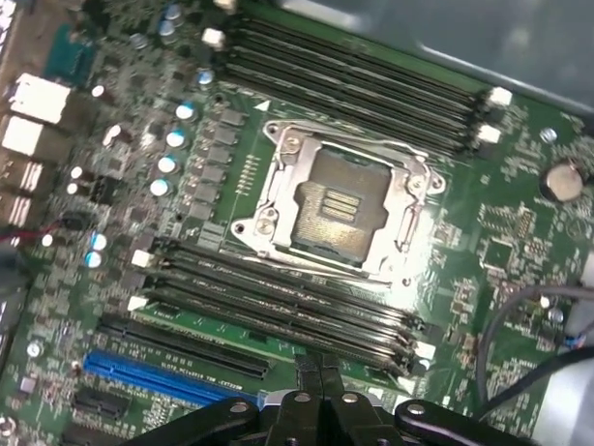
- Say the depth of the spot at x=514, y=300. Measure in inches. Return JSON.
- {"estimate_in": 8}
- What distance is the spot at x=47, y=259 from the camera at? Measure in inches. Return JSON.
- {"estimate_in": 8}
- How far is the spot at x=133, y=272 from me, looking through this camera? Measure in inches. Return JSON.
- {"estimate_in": 7}
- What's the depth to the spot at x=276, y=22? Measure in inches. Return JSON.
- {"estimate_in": 8}
